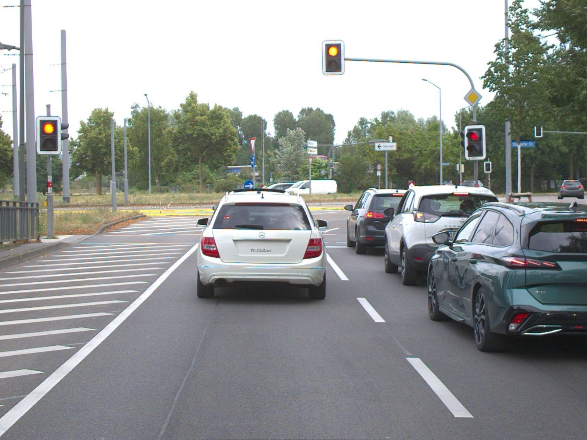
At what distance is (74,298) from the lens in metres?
16.9

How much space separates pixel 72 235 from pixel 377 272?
1361 cm

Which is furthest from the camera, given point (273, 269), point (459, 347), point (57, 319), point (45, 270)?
point (45, 270)

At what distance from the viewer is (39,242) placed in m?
28.1

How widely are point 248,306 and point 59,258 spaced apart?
32.2 feet

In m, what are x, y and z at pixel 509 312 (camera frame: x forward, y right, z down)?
(11.45, 1.96, 0.83)

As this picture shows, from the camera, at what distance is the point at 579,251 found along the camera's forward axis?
1127 cm

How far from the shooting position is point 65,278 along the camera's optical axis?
798 inches

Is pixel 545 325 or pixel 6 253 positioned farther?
pixel 6 253

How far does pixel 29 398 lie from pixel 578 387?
4309mm

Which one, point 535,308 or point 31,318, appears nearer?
point 535,308

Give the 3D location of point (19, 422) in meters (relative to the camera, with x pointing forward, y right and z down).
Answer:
(8.17, -1.78, 1.31)

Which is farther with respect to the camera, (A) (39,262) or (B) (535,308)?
(A) (39,262)

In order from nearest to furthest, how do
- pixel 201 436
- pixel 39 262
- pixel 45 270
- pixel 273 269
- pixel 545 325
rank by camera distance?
pixel 201 436
pixel 545 325
pixel 273 269
pixel 45 270
pixel 39 262

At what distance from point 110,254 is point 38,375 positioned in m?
16.5

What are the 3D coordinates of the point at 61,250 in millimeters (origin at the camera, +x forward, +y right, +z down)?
(27367, -5056, 657)

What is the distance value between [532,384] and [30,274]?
1239 cm

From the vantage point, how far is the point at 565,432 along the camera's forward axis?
8.10 meters

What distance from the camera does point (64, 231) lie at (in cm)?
3284

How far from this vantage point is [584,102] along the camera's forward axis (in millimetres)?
44357

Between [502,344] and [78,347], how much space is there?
404 cm

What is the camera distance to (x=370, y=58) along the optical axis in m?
36.3

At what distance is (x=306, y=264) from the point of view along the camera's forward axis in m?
16.4
